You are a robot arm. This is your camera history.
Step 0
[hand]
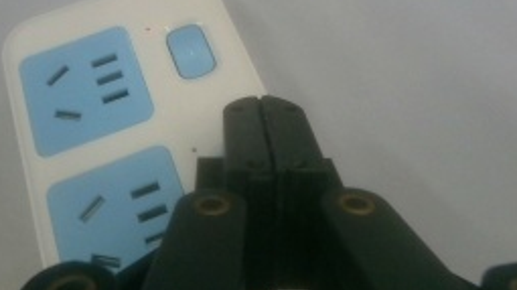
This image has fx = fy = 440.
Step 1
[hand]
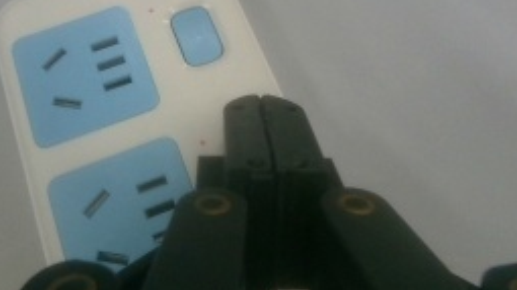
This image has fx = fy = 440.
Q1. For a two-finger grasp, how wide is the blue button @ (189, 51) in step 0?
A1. It's about 1.2 cm across.

